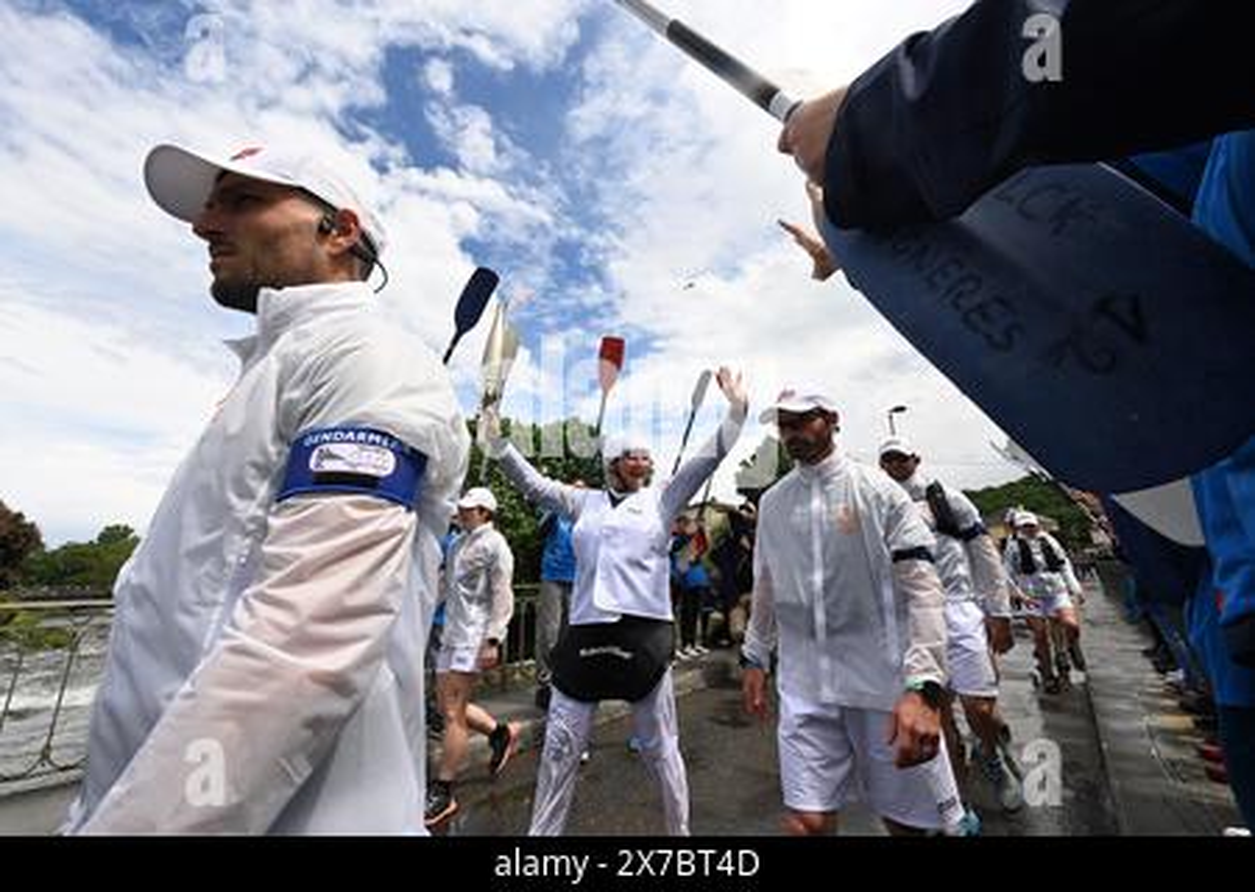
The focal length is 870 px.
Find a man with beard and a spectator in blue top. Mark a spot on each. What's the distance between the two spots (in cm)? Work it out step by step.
Man with beard: at (283, 542), depth ≈ 102.1 cm
Spectator in blue top: at (553, 595), depth ≈ 437.7 cm
Offset in the image plane ≈ 64.0 cm
Depth offset = 437.7 − 102.1 = 335.6 cm
Total distance = √(offset in the image plane² + depth offset²) = √(64.0² + 335.6²) = 341.6 cm
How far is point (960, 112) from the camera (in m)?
0.875
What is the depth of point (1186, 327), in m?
0.876
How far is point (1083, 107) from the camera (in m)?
0.827
